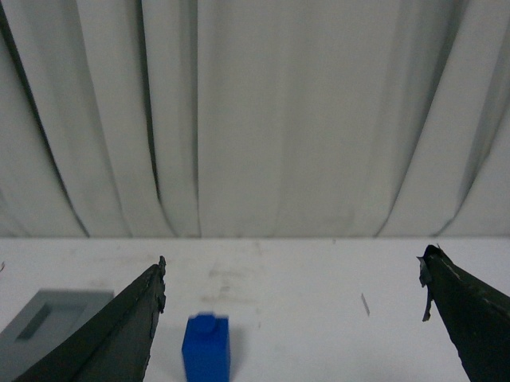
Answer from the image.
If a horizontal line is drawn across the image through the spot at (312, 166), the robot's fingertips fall below it.
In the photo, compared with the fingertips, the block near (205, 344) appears lower.
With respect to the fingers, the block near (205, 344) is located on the left.
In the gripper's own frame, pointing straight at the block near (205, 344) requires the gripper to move down.
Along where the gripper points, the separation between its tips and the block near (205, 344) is 124 mm.
